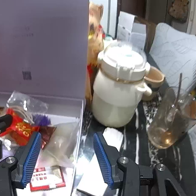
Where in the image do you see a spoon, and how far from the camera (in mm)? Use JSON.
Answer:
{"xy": [179, 90], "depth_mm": 235}

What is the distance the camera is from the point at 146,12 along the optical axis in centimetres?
280.5

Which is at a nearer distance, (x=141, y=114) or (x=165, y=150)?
(x=165, y=150)

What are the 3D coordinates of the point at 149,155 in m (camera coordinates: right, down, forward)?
(0.114, 0.115, 0.238)

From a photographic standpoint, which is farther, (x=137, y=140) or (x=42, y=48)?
(x=137, y=140)

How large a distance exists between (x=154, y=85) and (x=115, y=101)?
153 mm

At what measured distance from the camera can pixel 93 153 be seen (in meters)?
0.228

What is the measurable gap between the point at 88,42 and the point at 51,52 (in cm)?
6.2

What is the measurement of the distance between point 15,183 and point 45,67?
0.630 feet

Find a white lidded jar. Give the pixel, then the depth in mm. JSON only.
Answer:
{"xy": [119, 93], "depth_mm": 209}

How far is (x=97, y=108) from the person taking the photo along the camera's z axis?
0.255 meters

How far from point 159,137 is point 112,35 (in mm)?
748

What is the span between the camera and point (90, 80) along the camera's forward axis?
0.803 ft

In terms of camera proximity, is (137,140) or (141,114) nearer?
(137,140)

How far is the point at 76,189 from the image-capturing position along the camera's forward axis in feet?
0.567

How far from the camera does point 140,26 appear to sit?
1.766ft

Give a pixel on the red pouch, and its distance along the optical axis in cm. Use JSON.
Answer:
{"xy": [21, 129], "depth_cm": 17.0}

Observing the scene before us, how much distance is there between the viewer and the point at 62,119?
0.886ft

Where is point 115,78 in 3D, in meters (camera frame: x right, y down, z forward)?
(0.028, -0.030, 0.201)

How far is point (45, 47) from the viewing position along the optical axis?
0.618ft
